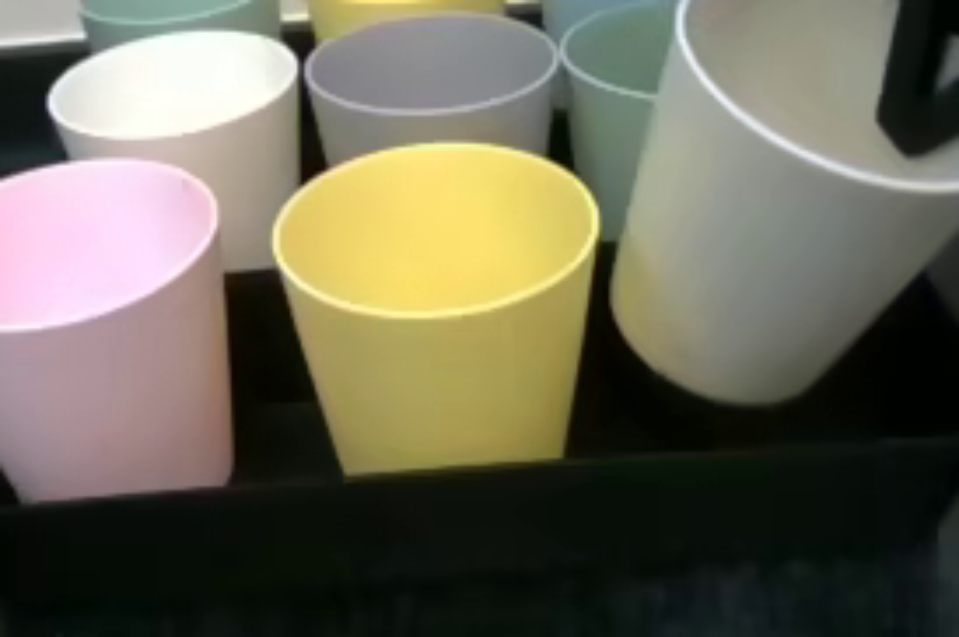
Operator: Give me the width of the yellow cup located at (439, 236), please.
[A] 4.0 cm
[B] 6.3 cm
[C] 2.6 cm
Robot: B
Operator: camera to the black tray distance pls
[A] 106.8 cm
[B] 52.3 cm
[C] 218.1 cm
[D] 25.6 cm
Robot: D
Operator: Say which is more distant from the camera: the pink cup located at (64, 264) or the white cup located at (796, 218).
[A] the white cup
[B] the pink cup
Robot: B
